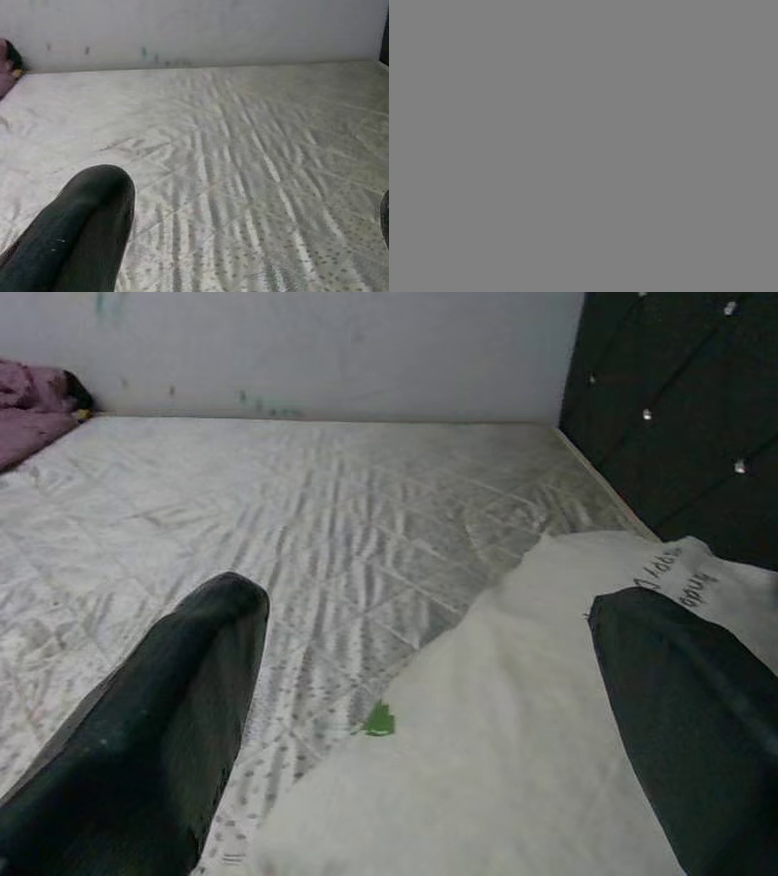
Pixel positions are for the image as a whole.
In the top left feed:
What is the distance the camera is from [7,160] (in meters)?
0.896

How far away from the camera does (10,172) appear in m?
0.855

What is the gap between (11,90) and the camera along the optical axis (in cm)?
124.7

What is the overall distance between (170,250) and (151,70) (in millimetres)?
864

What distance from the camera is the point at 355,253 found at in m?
0.600

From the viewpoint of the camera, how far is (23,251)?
0.067 meters

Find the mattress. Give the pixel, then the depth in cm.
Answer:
[243, 180], 79.0 cm

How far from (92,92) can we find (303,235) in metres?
0.807

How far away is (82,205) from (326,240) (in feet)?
2.021

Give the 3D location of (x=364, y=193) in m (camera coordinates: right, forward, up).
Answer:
(0.327, 0.739, -0.091)

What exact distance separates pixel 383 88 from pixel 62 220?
4.227ft

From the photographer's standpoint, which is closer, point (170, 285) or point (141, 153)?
point (170, 285)

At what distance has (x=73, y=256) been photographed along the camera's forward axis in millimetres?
69

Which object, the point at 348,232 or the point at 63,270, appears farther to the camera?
the point at 348,232

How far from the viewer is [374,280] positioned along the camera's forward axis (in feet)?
1.800

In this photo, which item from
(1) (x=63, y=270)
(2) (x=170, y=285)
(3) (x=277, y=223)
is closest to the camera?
(1) (x=63, y=270)

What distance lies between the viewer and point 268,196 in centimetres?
73.7

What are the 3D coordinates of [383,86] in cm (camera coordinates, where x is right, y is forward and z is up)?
(58.8, 120.0, 18.5)
